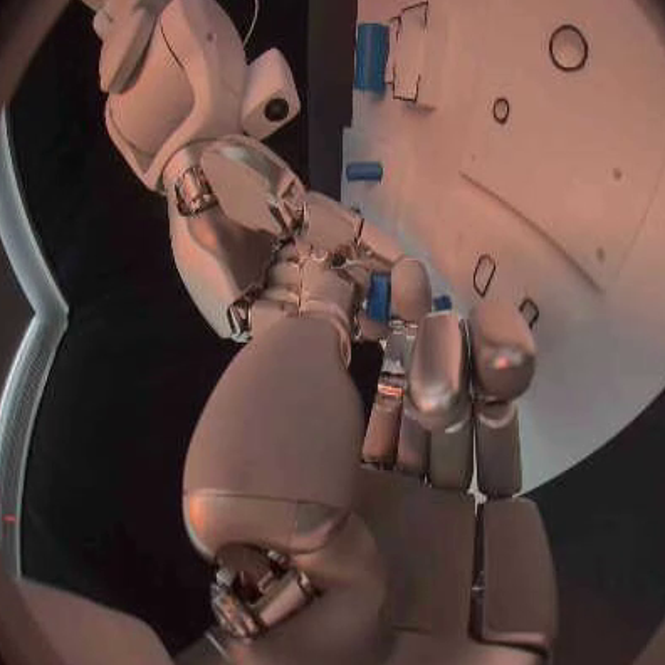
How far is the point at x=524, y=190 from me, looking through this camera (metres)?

0.090 m

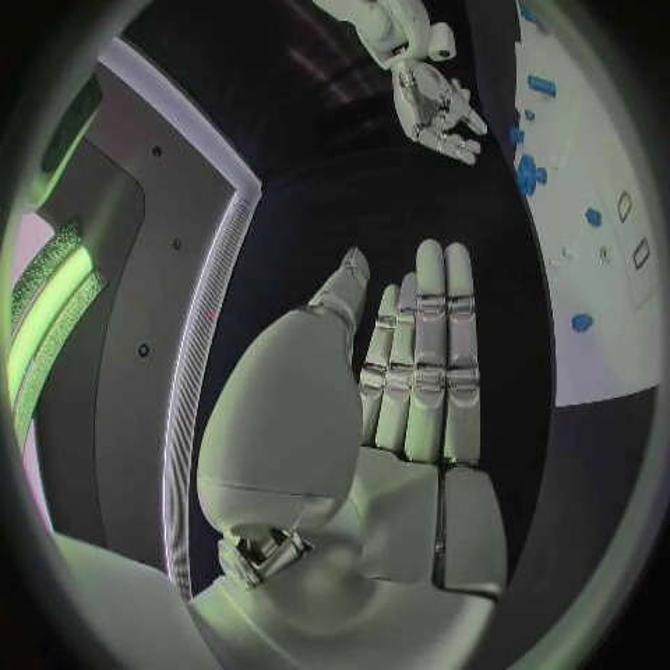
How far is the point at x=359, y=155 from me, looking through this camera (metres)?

1.066 m

